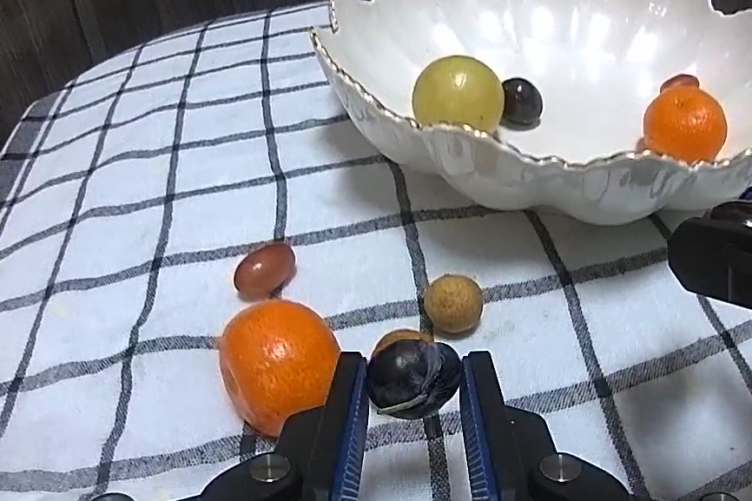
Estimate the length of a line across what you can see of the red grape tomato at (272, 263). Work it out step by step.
True size ≈ 2.9 cm
Endpoints: (237, 291), (291, 249)
Size in pixels = √((291 - 237)² + (291 - 249)²) = 68 px
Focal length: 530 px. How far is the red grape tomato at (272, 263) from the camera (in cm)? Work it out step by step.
Distance = focal length · true size / size in pixels = 530 · 2.9 / 68 = 22.6 cm
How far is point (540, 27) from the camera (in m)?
0.370
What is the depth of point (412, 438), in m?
0.168
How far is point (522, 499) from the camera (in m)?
0.070
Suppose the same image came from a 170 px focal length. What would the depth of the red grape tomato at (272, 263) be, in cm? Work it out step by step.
Distance = focal length · true size / size in pixels = 170 · 2.9 / 68 = 7.2 cm
